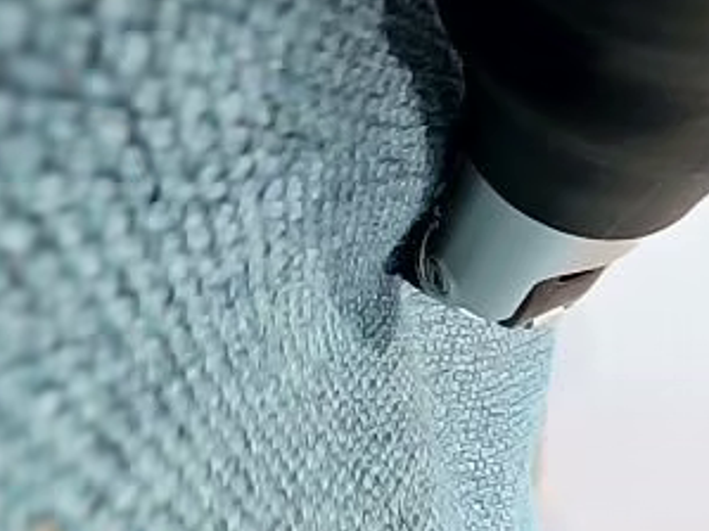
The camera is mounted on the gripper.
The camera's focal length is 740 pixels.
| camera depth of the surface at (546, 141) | 7.3 centimeters |
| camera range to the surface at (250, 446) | 8.4 centimeters |
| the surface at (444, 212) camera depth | 9.3 centimeters |
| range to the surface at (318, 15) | 7.1 centimeters |
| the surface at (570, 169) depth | 7.5 centimeters |
